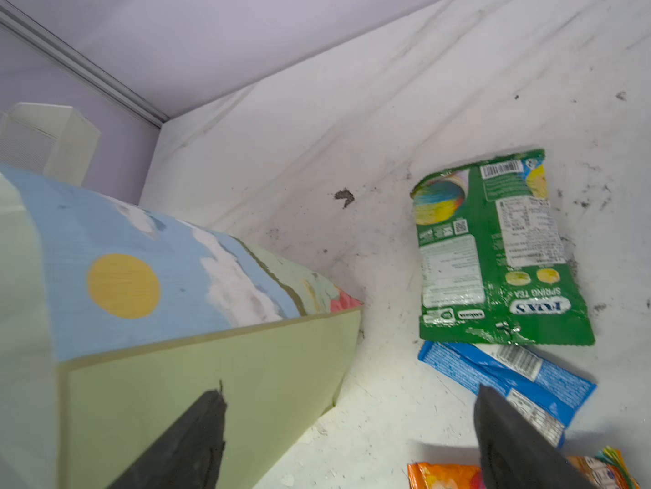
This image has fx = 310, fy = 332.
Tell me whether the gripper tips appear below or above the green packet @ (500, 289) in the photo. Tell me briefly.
The gripper tips appear below the green packet @ (500, 289) in the photo.

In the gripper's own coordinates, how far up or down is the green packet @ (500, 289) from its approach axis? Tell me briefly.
It's 0.075 metres down in the gripper's frame.

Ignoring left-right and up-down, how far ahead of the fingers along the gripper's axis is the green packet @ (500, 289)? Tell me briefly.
Estimated 0.150 metres.

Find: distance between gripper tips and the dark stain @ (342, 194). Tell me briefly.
The fingertips are 0.336 metres from the dark stain @ (342, 194).

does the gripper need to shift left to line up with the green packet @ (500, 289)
nope

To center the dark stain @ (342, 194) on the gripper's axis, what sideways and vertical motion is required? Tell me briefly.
Go 0.001 metres right and 0.062 metres down.

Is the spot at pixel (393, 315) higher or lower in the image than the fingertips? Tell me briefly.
In the image, the spot at pixel (393, 315) appears higher than the fingertips.

